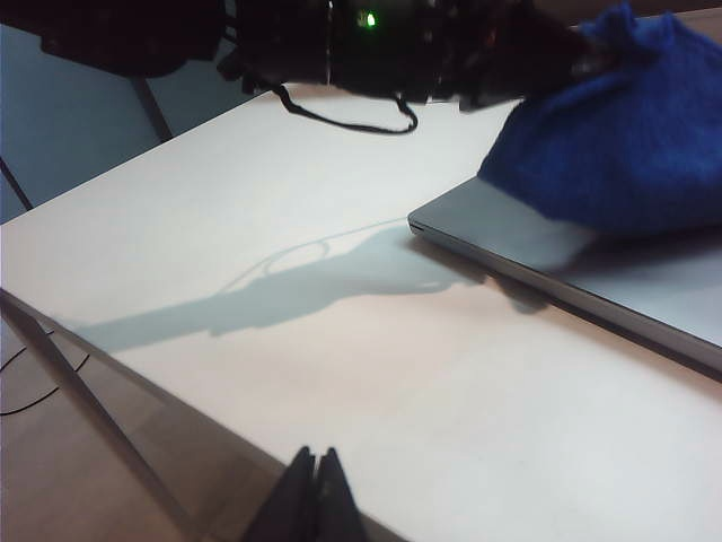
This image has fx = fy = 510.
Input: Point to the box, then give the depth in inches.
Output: Box not visible
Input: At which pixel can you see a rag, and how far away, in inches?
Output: 616,130, 10.7 inches
